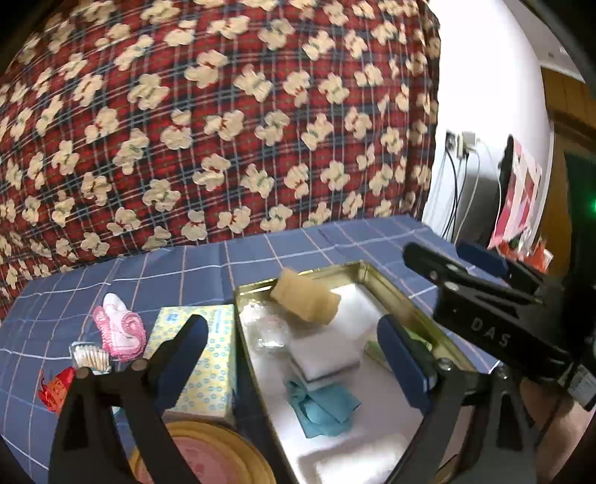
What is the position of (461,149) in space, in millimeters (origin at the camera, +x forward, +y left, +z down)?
(603, -632, -391)

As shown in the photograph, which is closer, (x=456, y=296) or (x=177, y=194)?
(x=456, y=296)

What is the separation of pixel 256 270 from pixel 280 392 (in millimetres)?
231

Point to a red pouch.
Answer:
(56, 389)

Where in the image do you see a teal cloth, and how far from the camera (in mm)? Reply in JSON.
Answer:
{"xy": [322, 406], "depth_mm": 170}

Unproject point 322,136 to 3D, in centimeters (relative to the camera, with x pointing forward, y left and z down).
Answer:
(44.8, -6.6, -25.7)

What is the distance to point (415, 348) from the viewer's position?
0.257ft

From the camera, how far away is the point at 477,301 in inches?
3.04

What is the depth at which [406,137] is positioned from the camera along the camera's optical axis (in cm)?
51.8

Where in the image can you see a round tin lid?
(201,458)

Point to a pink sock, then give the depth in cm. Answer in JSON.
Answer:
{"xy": [119, 328], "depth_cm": 20.7}

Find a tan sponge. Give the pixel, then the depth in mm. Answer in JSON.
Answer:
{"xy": [306, 300], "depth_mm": 238}

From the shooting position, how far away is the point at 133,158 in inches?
12.31

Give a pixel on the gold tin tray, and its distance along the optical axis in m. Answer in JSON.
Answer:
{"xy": [392, 291], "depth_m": 0.274}

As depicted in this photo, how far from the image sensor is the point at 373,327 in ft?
0.880

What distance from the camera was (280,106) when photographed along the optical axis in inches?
14.88

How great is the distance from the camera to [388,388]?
193 mm

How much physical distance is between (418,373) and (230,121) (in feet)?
1.449

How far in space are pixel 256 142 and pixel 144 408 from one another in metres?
0.445

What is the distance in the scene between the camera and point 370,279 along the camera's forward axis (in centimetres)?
31.8

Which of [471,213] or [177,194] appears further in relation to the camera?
[471,213]

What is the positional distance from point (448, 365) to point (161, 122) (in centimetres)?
46.4

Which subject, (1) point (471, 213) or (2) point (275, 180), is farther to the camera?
(1) point (471, 213)
